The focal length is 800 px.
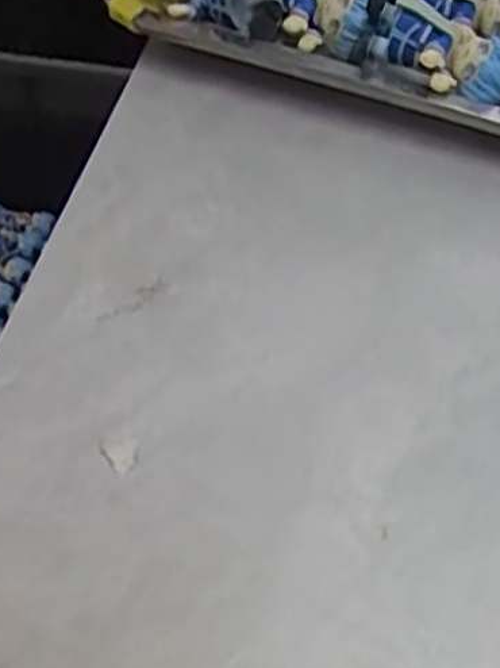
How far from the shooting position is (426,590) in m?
0.18

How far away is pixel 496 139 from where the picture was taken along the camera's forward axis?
0.30 m

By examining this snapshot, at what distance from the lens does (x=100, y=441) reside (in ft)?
0.73

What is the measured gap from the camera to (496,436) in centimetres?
21.4

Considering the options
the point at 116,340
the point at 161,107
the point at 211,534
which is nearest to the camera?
the point at 211,534

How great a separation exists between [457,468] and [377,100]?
0.523 ft

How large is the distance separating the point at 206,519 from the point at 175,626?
1.14 inches

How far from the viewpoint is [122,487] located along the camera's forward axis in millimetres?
212

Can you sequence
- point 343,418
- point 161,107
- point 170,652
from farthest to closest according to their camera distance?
1. point 161,107
2. point 343,418
3. point 170,652

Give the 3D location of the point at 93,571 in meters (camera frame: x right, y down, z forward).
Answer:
(-0.038, 0.058, 0.198)

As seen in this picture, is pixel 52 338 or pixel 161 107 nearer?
pixel 52 338

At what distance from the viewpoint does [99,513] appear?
0.21 m

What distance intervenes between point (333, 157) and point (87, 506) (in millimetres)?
165

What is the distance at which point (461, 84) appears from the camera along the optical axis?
302mm

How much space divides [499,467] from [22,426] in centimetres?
13.1

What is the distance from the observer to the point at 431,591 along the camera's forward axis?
0.607 ft

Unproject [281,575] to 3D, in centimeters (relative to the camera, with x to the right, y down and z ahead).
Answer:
(0.8, 5.9, 19.2)

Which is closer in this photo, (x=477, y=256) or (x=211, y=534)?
(x=211, y=534)

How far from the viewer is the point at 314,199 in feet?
0.95

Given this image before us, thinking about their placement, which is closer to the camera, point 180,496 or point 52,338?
point 180,496

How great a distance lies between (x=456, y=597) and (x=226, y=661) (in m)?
0.06

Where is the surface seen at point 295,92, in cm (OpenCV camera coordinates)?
(1.9, -9.7, 33.2)

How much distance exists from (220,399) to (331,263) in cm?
6.5
